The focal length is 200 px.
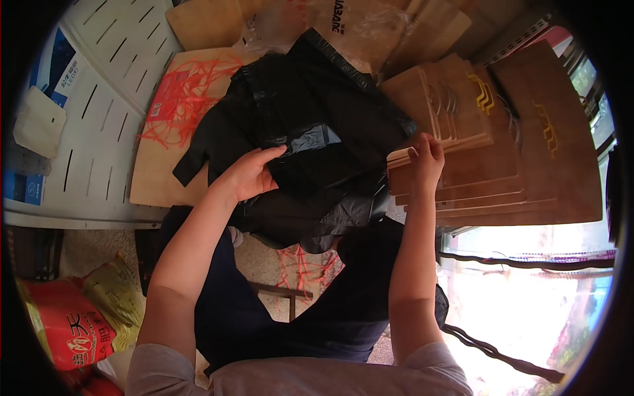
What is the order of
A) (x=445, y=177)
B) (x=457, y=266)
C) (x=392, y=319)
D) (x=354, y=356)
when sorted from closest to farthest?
(x=392, y=319)
(x=354, y=356)
(x=445, y=177)
(x=457, y=266)

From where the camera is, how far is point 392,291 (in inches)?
13.26

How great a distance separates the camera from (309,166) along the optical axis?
1.163 ft

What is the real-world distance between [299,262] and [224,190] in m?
0.60

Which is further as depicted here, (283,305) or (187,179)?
(283,305)

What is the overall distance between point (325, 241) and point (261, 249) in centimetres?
48.9

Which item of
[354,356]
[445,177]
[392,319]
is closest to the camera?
[392,319]

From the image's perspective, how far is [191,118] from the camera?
414 millimetres

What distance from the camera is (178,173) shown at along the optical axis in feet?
1.33

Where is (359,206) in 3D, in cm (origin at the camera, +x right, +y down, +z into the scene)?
(8.9, 1.9, 38.6)

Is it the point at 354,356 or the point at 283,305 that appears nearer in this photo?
the point at 354,356

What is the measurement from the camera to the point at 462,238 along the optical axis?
96.5 cm

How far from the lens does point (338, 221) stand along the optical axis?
1.228ft

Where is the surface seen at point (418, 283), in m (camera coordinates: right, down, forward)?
(0.189, 0.155, 0.303)

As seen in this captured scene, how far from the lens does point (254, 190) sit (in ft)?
1.10

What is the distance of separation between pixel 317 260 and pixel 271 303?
279 mm

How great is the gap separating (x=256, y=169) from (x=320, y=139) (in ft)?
0.46

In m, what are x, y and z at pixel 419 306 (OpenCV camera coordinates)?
(0.185, 0.191, 0.281)

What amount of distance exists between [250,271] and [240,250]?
0.09m

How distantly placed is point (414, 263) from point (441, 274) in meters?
0.39

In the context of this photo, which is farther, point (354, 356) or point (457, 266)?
point (457, 266)

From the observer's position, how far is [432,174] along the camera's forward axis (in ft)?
1.03

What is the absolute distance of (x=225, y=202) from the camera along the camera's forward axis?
0.30m
